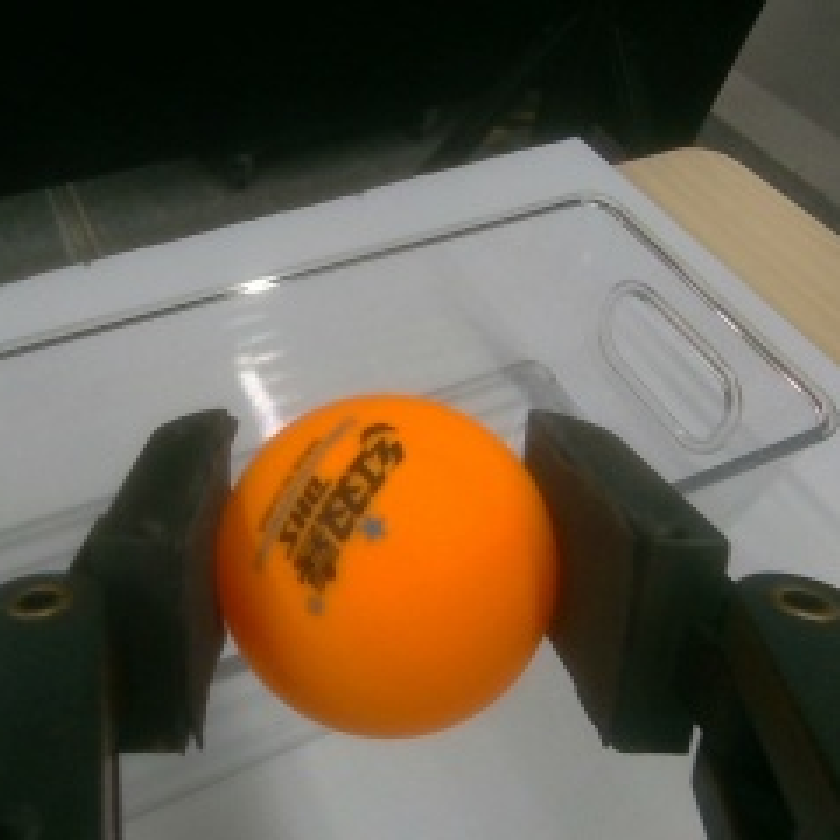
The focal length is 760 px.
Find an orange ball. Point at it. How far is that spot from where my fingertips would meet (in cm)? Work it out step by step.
Where the fingertips would meet: pixel (370, 464), depth ~ 11.2 cm
Orange ball: pixel (386, 533), depth ~ 7.4 cm
Ahead = object depth - fingertip depth = 7.4 - 11.2 = -3.8 cm
Right of the fingertips ~ -0.1 cm
Down from the fingertips ~ 0.5 cm
Total distance = sqrt(ahead**2 + right**2 + down**2) = sqrt((-3.8)**2 + (-0.1)**2 + 0.5**2) = 3.8 cm
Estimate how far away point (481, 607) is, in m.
0.075
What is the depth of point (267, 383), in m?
0.236
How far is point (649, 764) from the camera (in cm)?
20.0
